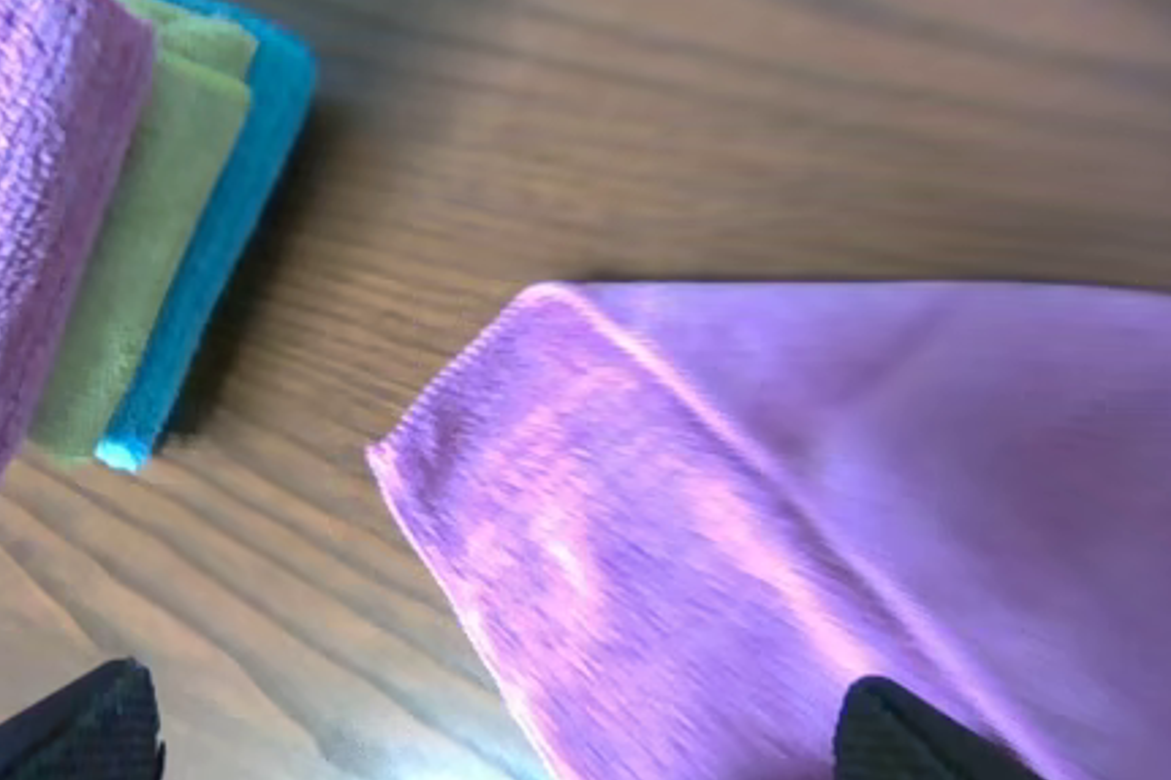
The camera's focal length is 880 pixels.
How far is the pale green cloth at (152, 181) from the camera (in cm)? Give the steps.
Real span ≈ 10.2 cm
Endpoints: (119, 403), (179, 8)
Apparent span = √((179 - 119)² + (403 - 8)²) = 400 px
Depth = focal length · real span / apparent span = 880 · 10.2 / 400 = 22.4 cm
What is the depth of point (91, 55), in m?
0.168
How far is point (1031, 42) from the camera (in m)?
0.203
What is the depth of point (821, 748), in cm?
18.6
